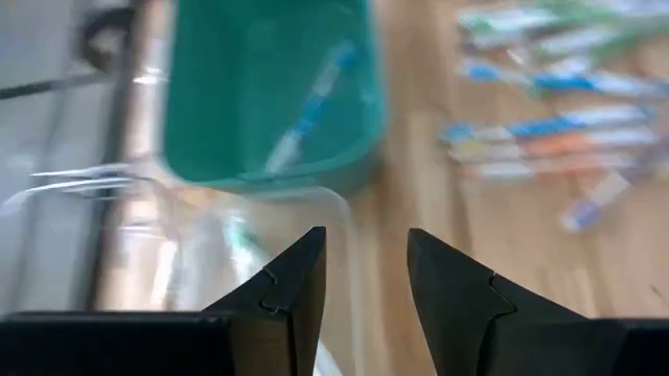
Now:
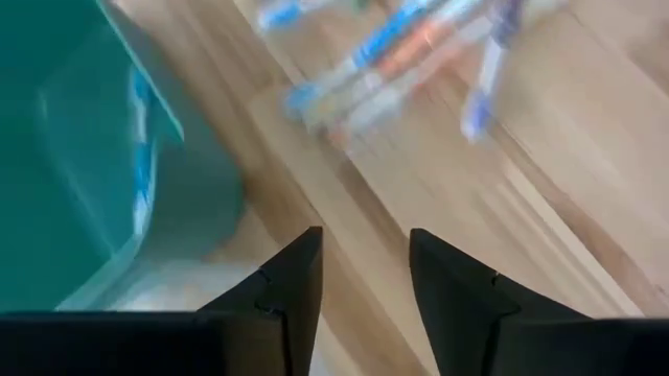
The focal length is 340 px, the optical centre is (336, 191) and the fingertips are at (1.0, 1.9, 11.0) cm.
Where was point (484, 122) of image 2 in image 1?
[582, 225]
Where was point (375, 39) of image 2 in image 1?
[532, 125]
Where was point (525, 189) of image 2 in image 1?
[584, 288]
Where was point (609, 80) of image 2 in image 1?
out of view
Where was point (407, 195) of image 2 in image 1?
[492, 240]
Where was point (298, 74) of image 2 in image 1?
[460, 116]
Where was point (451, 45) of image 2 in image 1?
[583, 160]
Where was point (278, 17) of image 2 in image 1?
[472, 72]
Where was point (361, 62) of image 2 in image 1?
[511, 134]
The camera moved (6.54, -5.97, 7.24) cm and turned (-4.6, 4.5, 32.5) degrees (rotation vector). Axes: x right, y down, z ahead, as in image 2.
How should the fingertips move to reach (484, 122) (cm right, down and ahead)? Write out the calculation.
In image 1: (582, 225)
Lens distortion: small
Without the rotation = (582, 225) rotated by (4.6, -4.5, -32.5) degrees = (521, 73)
Shift in y = 73 - 122 = -49 px
Pixels from centre = 73 - 191 = -118 px
Depth = (focal length * move down - pixels from centre * move ahead) / shift = (340 * (-5.97) - (-118) * 7.24) / (-49) = (-2029.8 - (-854.32)) / (-49) = -1175.48 / (-49) = 24.0 cm
Right of the camera = (x - centre x) * depth / focal length = (484 - 336) * 24.0 / 340 = 10.4 cm
Down from the camera = (y - centre y) * depth / focal length = (122 - 191) * 24.0 / 340 = -4.9 cm
Offset = (right, down, depth) - fingertips = (10.4, -4.9, 24.0) - (1.0, 1.9, 11.0) = (9.4, -6.8, 13.0) cm
Between the fingers? no
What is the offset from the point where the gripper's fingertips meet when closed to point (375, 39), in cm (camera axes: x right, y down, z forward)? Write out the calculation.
In image 1: (532, 125)
Lens distortion: small
Without the rotation = (532, 125) rotated by (4.6, -4.5, -32.5) degrees = (432, 12)
Shift in x = 432 - 375 = 57 px
Pixels from centre = 432 - 336 = 96 px
Depth = (focal length * move right - pixels from centre * move ahead) / shift = (340 * 6.54 - 96 * 7.24) / 57 = (2223.6 - 695.04) / 57 = 1528.56 / 57 = 26.8 cm
Right of the camera = (x - centre x) * depth / focal length = (375 - 336) * 26.8 / 340 = 3.1 cm
Down from the camera = (y - centre y) * depth / focal length = (39 - 191) * 26.8 / 340 = -12.0 cm
Offset = (right, down, depth) - fingertips = (3.1, -12.0, 26.8) - (1.0, 1.9, 11.0) = (2.1, -13.9, 15.8) cm
Between the fingers? no
